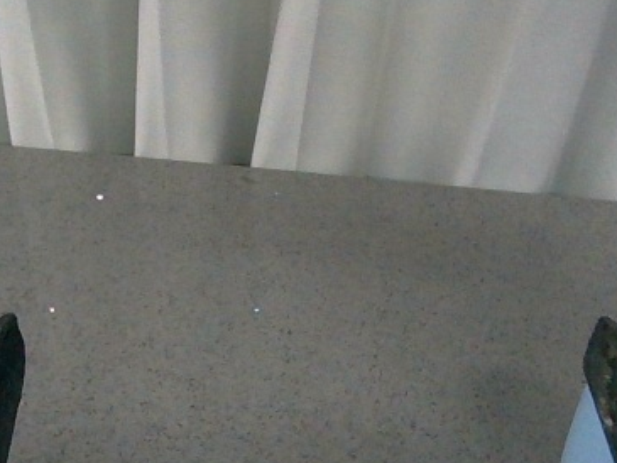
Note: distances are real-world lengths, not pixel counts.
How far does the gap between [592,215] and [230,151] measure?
0.349 metres

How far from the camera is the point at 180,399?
429 mm

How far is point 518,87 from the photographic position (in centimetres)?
61.5

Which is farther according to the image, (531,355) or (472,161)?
(472,161)

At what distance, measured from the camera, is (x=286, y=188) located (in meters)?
0.651

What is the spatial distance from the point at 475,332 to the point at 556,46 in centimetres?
26.1

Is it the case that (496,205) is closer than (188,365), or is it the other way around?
(188,365)

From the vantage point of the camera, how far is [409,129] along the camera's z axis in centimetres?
66.3

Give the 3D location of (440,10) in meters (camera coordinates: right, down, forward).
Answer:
(0.113, -0.190, 0.586)

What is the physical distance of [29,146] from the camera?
674 millimetres

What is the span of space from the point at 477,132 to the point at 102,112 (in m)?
0.372

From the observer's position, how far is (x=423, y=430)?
430 mm

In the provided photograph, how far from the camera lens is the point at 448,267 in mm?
569

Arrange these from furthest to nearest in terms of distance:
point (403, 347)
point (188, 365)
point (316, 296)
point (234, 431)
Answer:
point (316, 296) → point (403, 347) → point (188, 365) → point (234, 431)

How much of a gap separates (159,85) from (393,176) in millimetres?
251

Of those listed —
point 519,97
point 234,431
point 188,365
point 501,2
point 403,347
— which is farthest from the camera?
point 519,97

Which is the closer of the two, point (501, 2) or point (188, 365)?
point (188, 365)

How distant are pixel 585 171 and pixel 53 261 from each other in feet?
1.676

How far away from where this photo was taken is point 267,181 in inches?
25.87

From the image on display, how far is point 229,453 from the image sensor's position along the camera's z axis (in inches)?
15.76

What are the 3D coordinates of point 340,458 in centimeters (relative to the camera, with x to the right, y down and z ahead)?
(1.8, 13.3, 40.6)

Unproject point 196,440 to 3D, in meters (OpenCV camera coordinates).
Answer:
(-0.067, 0.125, 0.405)

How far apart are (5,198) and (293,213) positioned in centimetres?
26.5
